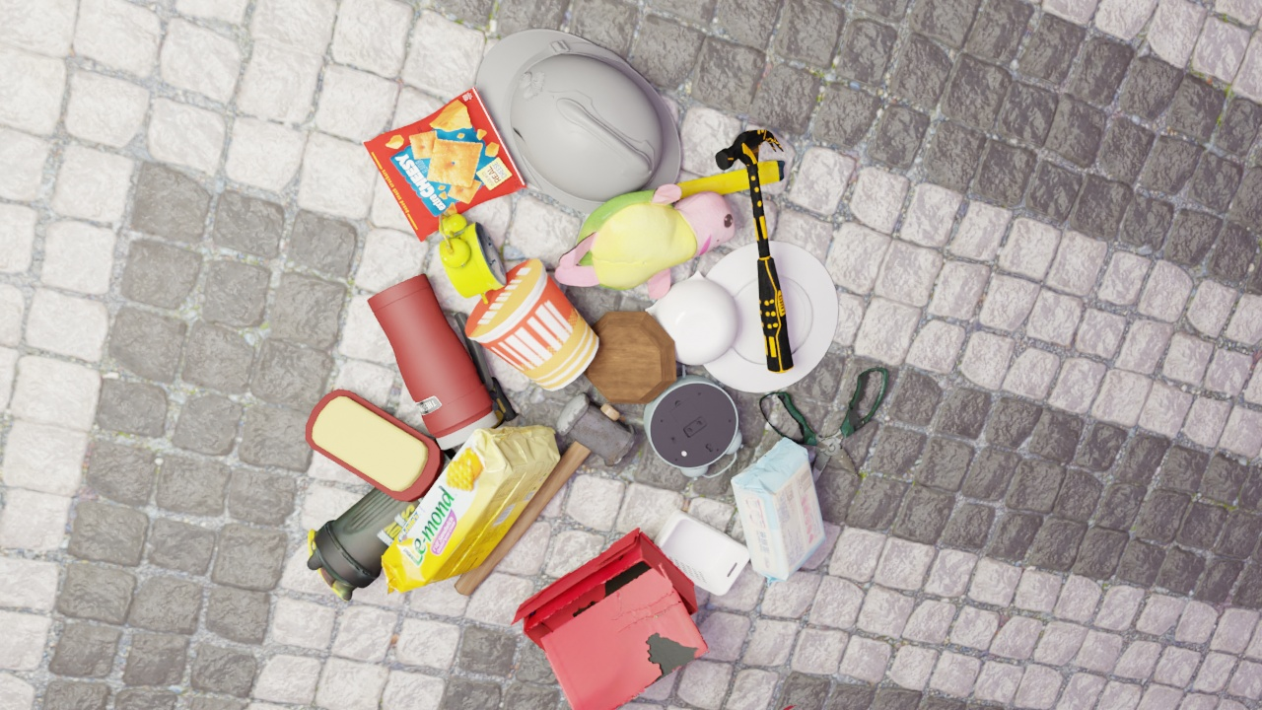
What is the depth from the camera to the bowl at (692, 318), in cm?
116.2
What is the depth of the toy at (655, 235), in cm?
109.2
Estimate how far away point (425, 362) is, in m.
1.047
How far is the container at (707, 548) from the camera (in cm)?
126.3
